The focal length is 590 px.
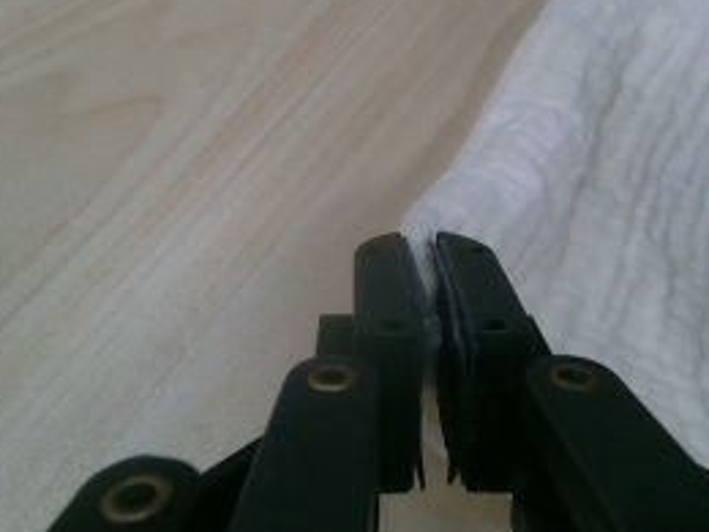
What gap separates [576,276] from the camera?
0.157m

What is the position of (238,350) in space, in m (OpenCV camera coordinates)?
(-0.025, 0.018, 0.127)

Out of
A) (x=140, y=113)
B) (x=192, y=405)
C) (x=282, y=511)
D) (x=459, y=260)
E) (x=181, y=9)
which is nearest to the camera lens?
(x=282, y=511)

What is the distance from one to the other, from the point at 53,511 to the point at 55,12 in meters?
0.125

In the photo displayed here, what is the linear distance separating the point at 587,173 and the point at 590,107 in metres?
0.026

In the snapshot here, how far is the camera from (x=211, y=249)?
0.137 m

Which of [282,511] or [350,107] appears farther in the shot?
[350,107]

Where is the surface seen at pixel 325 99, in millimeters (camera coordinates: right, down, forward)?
(-8, -48, 168)

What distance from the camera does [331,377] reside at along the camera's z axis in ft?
0.242

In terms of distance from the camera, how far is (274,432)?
0.064m

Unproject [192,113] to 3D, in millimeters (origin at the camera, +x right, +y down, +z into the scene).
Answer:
(-42, -40, 153)

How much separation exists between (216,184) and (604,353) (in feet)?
0.333

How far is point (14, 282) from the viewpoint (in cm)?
12.1

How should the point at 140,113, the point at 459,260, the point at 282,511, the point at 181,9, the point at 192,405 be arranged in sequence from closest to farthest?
the point at 282,511 < the point at 459,260 < the point at 192,405 < the point at 140,113 < the point at 181,9

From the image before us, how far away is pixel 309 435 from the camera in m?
0.063

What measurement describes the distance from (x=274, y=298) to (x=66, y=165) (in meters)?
0.057

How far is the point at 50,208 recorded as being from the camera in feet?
0.427

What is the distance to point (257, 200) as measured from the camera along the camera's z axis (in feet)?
0.479

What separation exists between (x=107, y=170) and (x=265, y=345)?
0.183 ft

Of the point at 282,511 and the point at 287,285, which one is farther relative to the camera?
the point at 287,285

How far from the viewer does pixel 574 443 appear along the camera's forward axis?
6.0 centimetres

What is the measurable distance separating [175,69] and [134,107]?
0.018 meters
